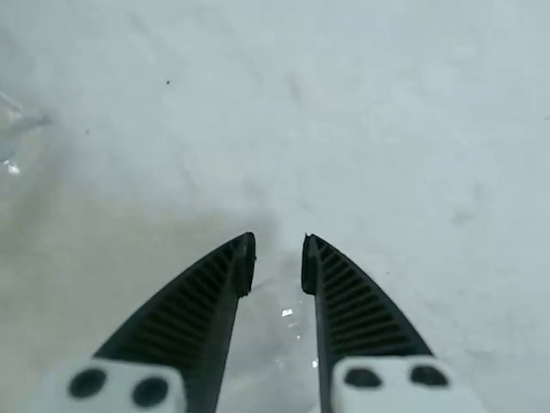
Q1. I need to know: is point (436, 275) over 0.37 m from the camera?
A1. no

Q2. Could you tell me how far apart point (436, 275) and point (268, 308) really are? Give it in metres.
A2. That's roughly 0.07 m.

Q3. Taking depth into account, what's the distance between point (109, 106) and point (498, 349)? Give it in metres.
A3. 0.18 m or so.

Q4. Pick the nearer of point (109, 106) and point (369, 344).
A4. Point (369, 344) is in front.

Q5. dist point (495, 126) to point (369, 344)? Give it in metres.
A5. Best guess: 0.10 m.

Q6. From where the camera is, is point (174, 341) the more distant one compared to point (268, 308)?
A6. no

